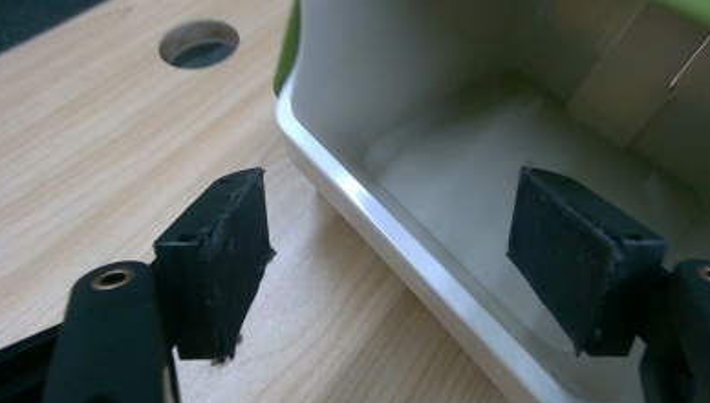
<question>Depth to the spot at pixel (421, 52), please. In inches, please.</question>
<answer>Around 7.4 in.</answer>
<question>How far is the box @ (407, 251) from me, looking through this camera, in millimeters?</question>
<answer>It's roughly 109 mm from the lens.</answer>
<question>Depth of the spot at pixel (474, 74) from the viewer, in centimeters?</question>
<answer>22.8 cm from the camera.</answer>
